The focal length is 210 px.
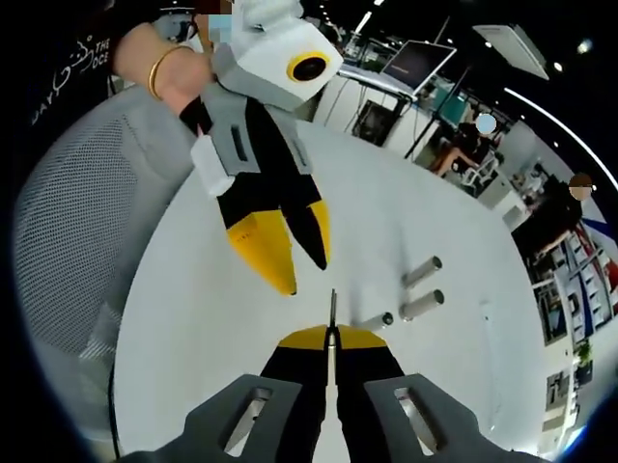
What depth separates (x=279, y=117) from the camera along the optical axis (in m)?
0.132

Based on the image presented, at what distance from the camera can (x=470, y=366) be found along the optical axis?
22.3cm

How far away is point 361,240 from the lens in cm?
29.6

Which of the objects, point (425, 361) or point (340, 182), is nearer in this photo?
point (425, 361)

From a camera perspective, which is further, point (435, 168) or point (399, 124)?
point (435, 168)

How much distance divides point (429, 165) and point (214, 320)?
247.1cm

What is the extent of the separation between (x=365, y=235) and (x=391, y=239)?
0.051m

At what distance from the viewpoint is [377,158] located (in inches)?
18.85

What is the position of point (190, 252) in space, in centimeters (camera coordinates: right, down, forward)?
(-14.9, 2.0, 19.6)

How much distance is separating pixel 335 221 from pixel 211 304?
20.1 cm

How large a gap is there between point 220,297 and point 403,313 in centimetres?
22.1

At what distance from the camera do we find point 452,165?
6.094ft

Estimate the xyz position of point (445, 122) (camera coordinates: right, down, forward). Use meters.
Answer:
(1.053, -0.969, 1.320)

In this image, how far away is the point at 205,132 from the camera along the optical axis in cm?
8.6

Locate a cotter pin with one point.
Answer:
(333, 306)

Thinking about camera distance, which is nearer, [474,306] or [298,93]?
[298,93]

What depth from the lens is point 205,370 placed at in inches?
5.31

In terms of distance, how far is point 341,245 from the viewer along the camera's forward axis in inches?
10.91
